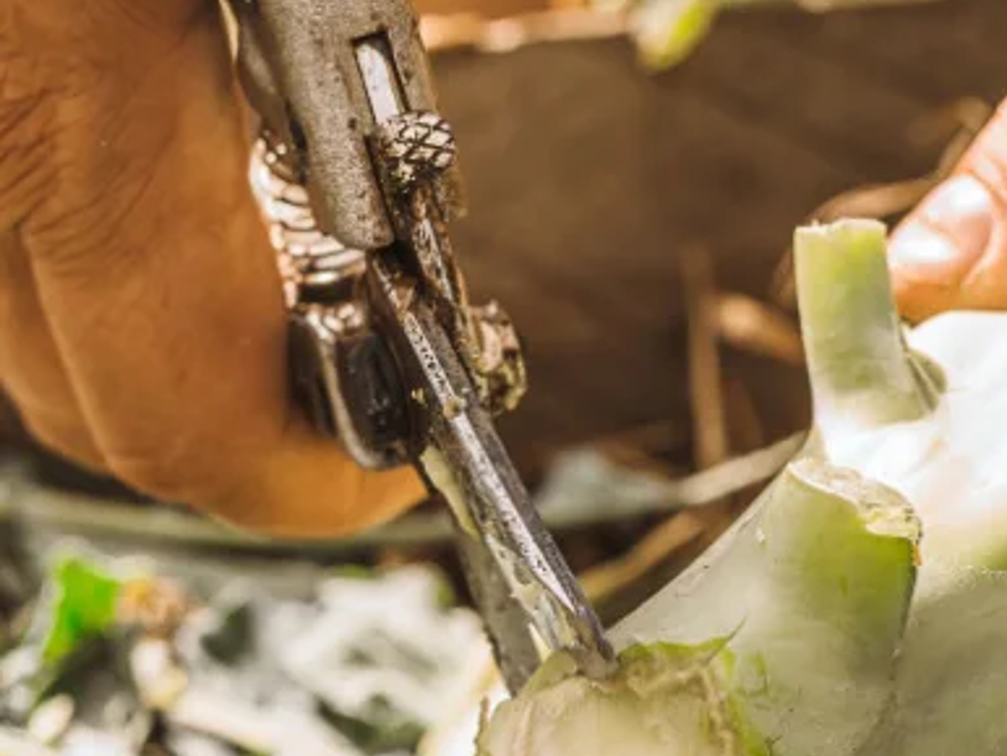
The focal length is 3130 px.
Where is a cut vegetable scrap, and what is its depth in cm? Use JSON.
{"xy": [948, 608], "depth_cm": 38.4}
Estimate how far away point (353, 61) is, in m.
0.379
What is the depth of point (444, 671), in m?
0.556
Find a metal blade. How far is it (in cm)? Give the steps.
Pixel: (489, 504)
Edges: (374, 259), (598, 676)
Size in pixels = sqrt((598 - 374)^2 + (676 - 259)^2) = 473 px
Physical size: about 5.8 cm
Distance from the camera = focal length * physical size / size in pixels = 3130 * 5.8 / 473 = 38.4 cm
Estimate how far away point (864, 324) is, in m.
0.405
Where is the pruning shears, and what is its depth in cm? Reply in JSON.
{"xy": [379, 212], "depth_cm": 38.0}
